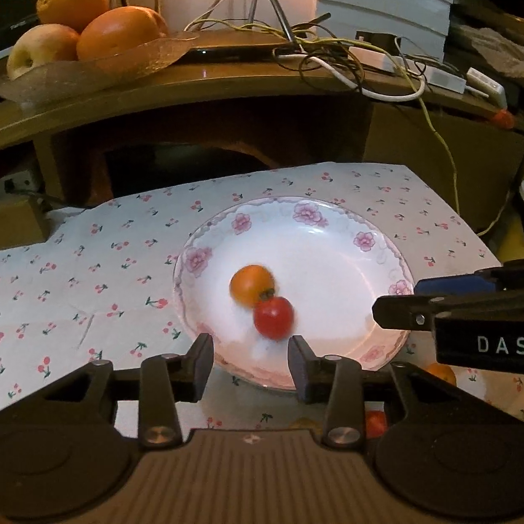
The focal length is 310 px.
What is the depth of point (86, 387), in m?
0.082
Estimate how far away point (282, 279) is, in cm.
26.0
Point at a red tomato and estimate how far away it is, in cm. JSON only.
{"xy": [273, 315], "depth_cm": 21.2}
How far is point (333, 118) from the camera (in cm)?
42.4
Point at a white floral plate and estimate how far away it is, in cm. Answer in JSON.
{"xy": [329, 260], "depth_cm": 27.2}
